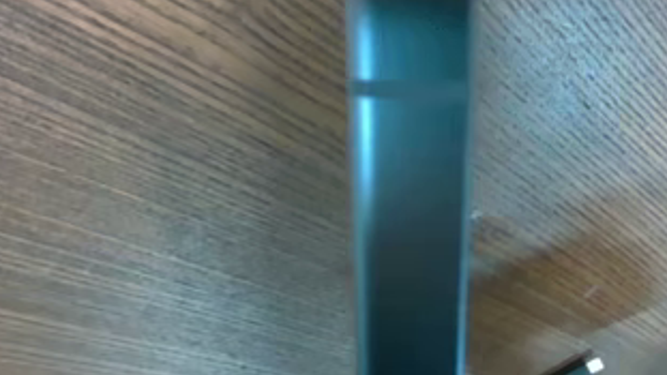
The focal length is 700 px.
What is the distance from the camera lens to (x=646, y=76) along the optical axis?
0.206 meters

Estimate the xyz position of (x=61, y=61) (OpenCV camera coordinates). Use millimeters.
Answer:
(-56, -26, 156)

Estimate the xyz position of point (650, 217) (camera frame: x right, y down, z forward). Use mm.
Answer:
(122, 11, 255)

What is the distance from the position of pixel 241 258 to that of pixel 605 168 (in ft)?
0.407

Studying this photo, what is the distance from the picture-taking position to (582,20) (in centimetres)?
18.7

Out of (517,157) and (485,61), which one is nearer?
(485,61)

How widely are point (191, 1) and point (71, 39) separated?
0.084 ft

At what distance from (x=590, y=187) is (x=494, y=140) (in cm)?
5.1

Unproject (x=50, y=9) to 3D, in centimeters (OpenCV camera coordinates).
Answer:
(-5.5, -3.5, 14.9)

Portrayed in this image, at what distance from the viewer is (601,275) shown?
0.271 meters

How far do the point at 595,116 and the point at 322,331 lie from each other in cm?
11.6

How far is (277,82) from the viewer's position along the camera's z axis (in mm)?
174

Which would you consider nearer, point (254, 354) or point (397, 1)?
point (397, 1)

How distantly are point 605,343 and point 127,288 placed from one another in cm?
22.1

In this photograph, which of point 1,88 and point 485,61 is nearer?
point 1,88

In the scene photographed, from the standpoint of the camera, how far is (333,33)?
0.555 ft

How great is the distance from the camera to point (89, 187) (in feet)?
0.584

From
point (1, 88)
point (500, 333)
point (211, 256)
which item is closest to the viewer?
point (1, 88)

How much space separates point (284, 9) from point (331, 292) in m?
0.100

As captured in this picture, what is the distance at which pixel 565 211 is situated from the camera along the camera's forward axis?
0.237 m

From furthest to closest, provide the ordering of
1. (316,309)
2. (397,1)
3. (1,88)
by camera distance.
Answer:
(316,309) → (1,88) → (397,1)

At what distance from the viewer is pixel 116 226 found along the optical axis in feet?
0.615

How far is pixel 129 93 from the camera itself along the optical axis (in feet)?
0.541
